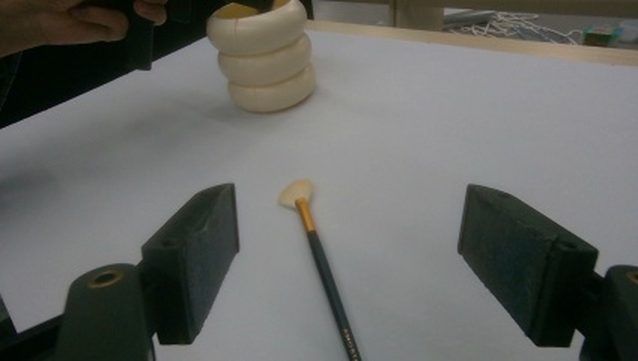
Prompt: How far does the camera sit from the holder at (x=261, y=57)?
[A] 26 inches
[B] 13 inches
[C] 54 inches
[D] 6 inches
Response: [B] 13 inches

Prompt: closer one? the spot at pixel (x=142, y=17) / the spot at pixel (x=309, y=230)
[A] the spot at pixel (x=142, y=17)
[B] the spot at pixel (x=309, y=230)
Response: [B] the spot at pixel (x=309, y=230)

Prompt: How far would I have to move to get from the holder at (x=261, y=57) to the spot at pixel (x=309, y=230) in a straight line?
[A] 5 inches
[B] 7 inches
Response: [B] 7 inches

Prompt: How far back from the lens is the spot at pixel (x=261, y=286)?
[A] 8 inches
[B] 3 inches
[C] 5 inches
[D] 2 inches
Response: [A] 8 inches

Prompt: how far away is the spot at pixel (x=176, y=33) from the camera in this shot
[A] 52 inches
[B] 23 inches
[C] 79 inches
[D] 34 inches
Response: [B] 23 inches

Prompt: Need depth of the spot at pixel (x=568, y=38) from the camera.
[A] 39 inches
[B] 72 inches
Response: [B] 72 inches

